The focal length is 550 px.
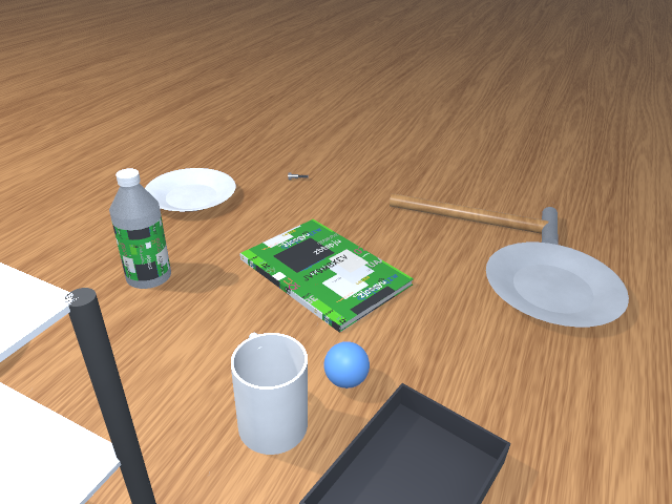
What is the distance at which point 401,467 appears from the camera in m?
0.60

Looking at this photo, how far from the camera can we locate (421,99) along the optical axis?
1.55m

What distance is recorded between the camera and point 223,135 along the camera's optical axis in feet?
4.29

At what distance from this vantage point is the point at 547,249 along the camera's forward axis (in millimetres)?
930

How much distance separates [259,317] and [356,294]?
146mm

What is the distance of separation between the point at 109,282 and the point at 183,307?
13.5 centimetres

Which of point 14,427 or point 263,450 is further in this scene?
point 263,450

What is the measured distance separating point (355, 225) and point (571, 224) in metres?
0.40

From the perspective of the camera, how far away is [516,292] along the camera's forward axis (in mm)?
848

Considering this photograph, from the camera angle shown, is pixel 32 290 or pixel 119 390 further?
pixel 119 390

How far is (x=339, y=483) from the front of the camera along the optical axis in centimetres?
58.2

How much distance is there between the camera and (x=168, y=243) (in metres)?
0.94

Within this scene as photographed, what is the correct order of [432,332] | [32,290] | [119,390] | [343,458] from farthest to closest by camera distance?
[432,332] > [343,458] > [119,390] > [32,290]

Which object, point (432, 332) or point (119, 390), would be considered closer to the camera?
point (119, 390)

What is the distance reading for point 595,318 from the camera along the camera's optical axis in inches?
31.14

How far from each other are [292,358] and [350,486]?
148 millimetres

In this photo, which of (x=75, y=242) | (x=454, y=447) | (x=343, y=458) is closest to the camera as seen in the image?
(x=343, y=458)

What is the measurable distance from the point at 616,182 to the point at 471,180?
1.018 ft

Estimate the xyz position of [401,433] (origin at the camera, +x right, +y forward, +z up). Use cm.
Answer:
(7.6, 63.6, -20.8)

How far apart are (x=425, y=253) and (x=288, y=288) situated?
25.3 centimetres

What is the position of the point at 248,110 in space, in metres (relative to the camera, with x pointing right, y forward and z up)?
(-0.229, 1.444, 0.369)

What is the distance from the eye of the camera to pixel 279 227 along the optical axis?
990mm

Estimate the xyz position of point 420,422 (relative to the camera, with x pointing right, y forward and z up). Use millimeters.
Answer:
(99, 649, -200)
